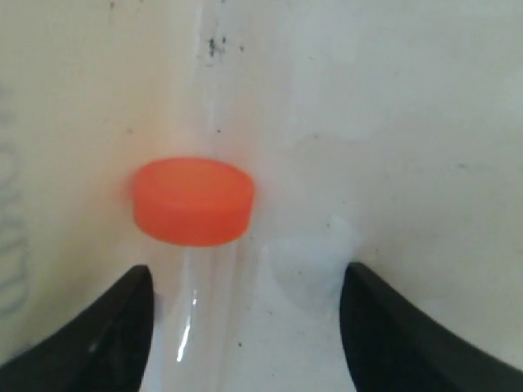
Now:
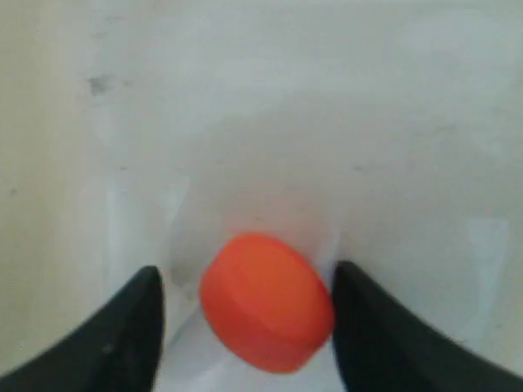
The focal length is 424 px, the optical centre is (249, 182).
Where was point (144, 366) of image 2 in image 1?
on the gripper
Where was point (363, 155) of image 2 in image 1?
[463, 143]
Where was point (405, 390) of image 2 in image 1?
on the gripper
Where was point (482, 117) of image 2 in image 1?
out of view
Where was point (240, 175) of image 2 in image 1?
[337, 152]
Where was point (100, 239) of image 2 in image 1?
hidden
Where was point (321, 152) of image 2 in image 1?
[421, 137]
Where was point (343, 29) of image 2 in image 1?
[461, 21]
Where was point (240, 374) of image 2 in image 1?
[306, 343]
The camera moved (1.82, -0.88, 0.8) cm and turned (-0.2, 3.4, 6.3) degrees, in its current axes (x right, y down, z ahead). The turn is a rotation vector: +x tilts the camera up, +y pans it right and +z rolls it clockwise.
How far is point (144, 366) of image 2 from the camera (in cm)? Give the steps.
Same point in image 1: it moves with the camera, so can't triangulate
Depth ≈ 9.9 cm
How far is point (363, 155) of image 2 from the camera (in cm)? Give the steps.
Same point in image 1: (463, 143)
Lens distortion: small
Corrected for the turn = (463, 143) rotated by (0.2, -3.4, -6.3) degrees = (427, 121)
Shift in x = 427 - 363 = 64 px
Pixels from centre = 427 - 249 = 178 px
Depth = (focal length * move right - pixels from centre * move ahead) / shift = (424 * 1.82 - 178 * 0.8) / 64 = (771.68 - 142.4) / 64 = 629.28 / 64 = 9.8 cm
